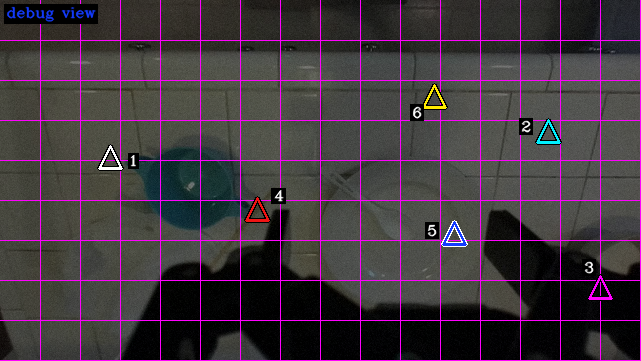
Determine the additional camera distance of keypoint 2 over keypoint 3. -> 13.3 inches
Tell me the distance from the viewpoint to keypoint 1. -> 18.2 inches
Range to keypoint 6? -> 17.0 inches
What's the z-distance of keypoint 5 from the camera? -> 19.0 inches
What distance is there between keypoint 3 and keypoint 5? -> 15.4 inches
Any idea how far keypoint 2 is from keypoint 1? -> 21.3 inches
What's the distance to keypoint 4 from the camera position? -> 19.0 inches
